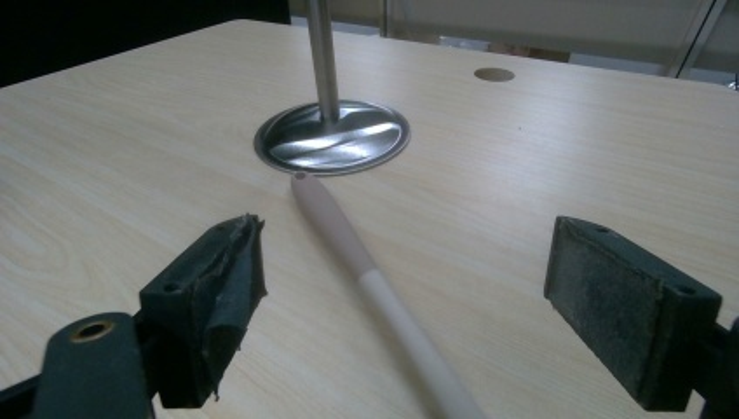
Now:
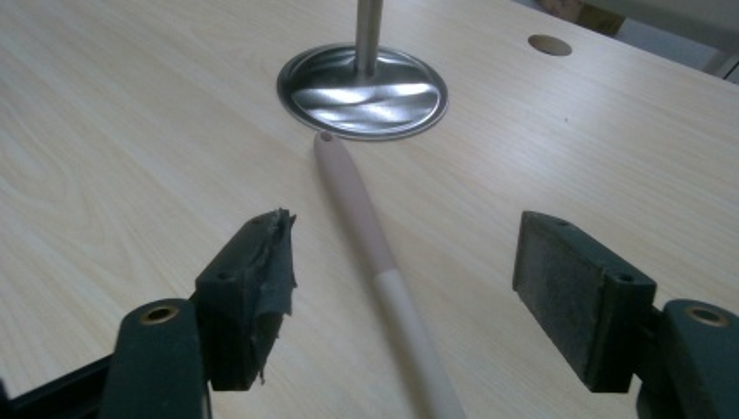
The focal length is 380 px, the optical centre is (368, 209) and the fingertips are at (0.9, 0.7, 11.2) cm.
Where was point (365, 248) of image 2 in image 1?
[347, 259]
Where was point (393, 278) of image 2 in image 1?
[374, 278]
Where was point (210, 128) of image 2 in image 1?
[196, 188]
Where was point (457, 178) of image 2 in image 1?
[429, 191]
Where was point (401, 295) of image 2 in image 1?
[386, 292]
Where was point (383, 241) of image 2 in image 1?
[364, 250]
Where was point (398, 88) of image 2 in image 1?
[364, 129]
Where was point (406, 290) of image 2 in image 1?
[391, 288]
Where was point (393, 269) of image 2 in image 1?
[373, 270]
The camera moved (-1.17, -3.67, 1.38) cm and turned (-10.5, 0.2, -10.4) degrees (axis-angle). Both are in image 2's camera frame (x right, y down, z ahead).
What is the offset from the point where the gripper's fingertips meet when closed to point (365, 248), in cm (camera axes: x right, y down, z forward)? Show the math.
Same point in image 1: (347, 259)
Lens distortion: small
With the camera's turn undone = (347, 259) rotated by (10.5, -0.2, 10.4) degrees = (343, 185)
Shift in y = 185 - 248 = -63 px
Pixels from centre = 185 - 209 = -24 px
Depth = (focal length * move down - pixels from centre * move ahead) / shift = (380 * (-3.67) - (-24) * 1.38) / (-63) = (-1394.6 - (-33.12)) / (-63) = -1361.48 / (-63) = 21.6 cm
Right of the camera = (x - centre x) * depth / focal length = (365 - 368) * 21.6 / 380 = -0.2 cm
Down from the camera = (y - centre y) * depth / focal length = (248 - 209) * 21.6 / 380 = 2.2 cm
From the fingertips = (right, down, depth) - fingertips = (-0.2, 2.2, 21.6) - (0.9, 0.7, 11.2) = (-1.1, 1.5, 10.4) cm
If I closed now, would that point be between the fingertips? no
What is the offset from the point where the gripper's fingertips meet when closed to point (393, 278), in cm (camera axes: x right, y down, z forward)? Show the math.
Same point in image 1: (374, 278)
Lens distortion: small
With the camera's turn undone = (374, 278) rotated by (10.5, -0.2, 10.4) degrees = (366, 208)
Shift in y = 208 - 278 = -70 px
Pixels from centre = 208 - 209 = -1 px
Depth = (focal length * move down - pixels from centre * move ahead) / shift = (380 * (-3.67) - (-1) * 1.38) / (-70) = (-1394.6 - (-1.38)) / (-70) = -1393.22 / (-70) = 19.9 cm
Right of the camera = (x - centre x) * depth / focal length = (393 - 368) * 19.9 / 380 = 1.3 cm
Down from the camera = (y - centre y) * depth / focal length = (278 - 209) * 19.9 / 380 = 3.6 cm
From the fingertips = (right, down, depth) - fingertips = (1.3, 3.6, 19.9) - (0.9, 0.7, 11.2) = (0.4, 2.9, 8.7) cm
If I closed now, would that point be between the fingertips? no
